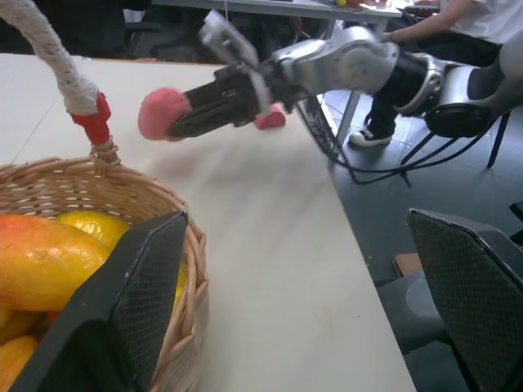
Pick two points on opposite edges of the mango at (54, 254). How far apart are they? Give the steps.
Real size ≈ 6.0 cm
Opposite edges: (54, 221), (54, 310)
Apparent size = 310 − 221 = 89 px
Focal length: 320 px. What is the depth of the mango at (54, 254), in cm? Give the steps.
Depth = focal length × real size / apparent size = 320 × 6.0 / 89 = 21.6 cm
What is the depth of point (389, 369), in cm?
25.4
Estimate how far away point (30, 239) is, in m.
0.200
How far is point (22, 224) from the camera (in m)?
0.211
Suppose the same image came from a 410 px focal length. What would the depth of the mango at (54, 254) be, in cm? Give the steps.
Depth = focal length × real size / apparent size = 410 × 6.0 / 89 = 27.6 cm
